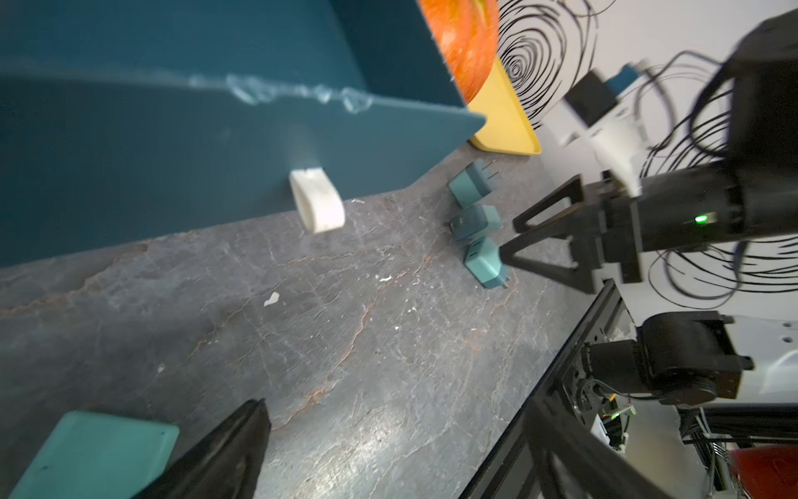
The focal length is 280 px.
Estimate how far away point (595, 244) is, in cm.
20.3
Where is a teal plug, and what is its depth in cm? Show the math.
Position in the image: (483, 262)
Edges: (471, 244), (505, 283)
Span in pixels = √((505 − 471)² + (283 − 244)²) = 52 px
True span ≈ 5.7 cm
Depth = focal length × true span ÷ span in pixels = 280 × 5.7 ÷ 52 = 30.7 cm
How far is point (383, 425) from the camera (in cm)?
20.6
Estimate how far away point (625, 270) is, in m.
0.208
